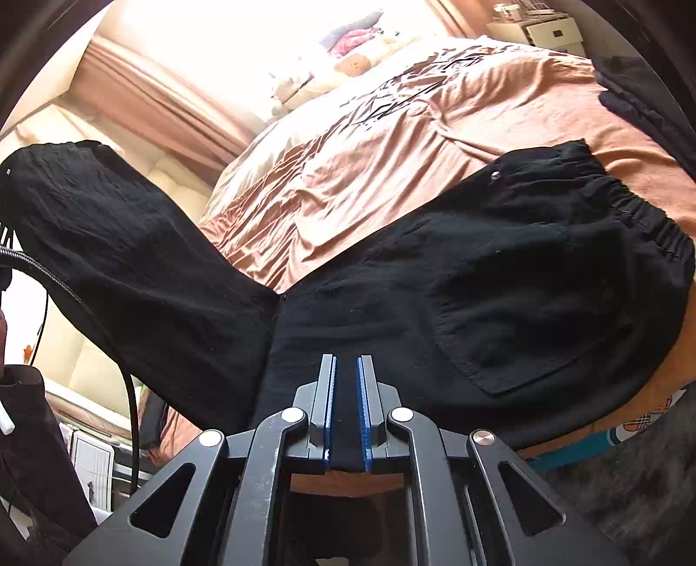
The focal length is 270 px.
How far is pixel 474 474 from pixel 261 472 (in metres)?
0.055

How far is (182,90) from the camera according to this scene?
1.061 meters

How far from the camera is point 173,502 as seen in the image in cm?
4.5

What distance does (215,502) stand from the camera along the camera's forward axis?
0.048 m

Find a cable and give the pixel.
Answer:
(87, 314)

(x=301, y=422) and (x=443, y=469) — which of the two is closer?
(x=443, y=469)

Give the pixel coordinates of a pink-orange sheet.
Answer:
(392, 144)

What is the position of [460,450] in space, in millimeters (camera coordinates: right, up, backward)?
(33, -44, -65)

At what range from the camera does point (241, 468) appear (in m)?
0.063

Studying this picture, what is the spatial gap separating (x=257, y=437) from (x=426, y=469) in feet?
0.151

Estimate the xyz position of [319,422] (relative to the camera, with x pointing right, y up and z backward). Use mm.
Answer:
(-8, -38, -77)

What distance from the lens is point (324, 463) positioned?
0.214 feet

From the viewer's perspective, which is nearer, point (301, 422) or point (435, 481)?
point (435, 481)

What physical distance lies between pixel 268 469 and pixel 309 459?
1.3 centimetres

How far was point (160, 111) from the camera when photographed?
1.050m

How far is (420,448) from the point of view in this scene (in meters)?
0.063

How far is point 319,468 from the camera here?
6.6 centimetres
